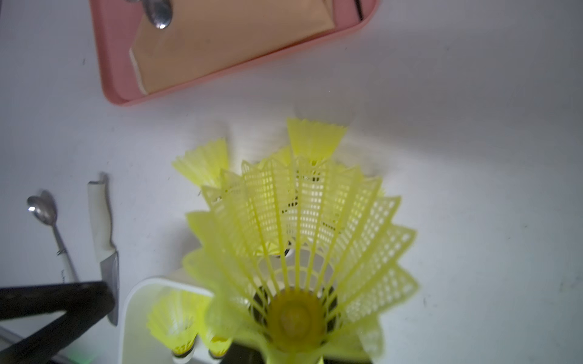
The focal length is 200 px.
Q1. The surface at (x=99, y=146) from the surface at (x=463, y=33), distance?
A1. 0.48 m

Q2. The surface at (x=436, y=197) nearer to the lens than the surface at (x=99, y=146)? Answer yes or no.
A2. yes

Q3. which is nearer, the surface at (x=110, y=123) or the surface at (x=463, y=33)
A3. The surface at (x=463, y=33), I think.

